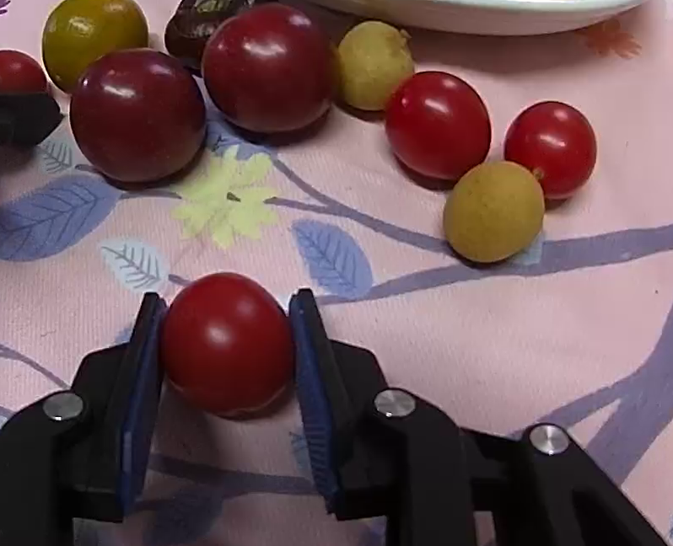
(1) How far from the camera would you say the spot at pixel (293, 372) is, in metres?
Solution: 0.115 metres
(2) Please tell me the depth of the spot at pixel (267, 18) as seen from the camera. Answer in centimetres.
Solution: 13.3 centimetres
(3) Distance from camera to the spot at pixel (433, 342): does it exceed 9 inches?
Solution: no
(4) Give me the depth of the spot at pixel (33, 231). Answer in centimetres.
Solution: 13.8 centimetres
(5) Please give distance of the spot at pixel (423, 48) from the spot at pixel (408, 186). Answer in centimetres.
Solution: 5.8 centimetres
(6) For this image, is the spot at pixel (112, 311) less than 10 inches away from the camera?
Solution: yes
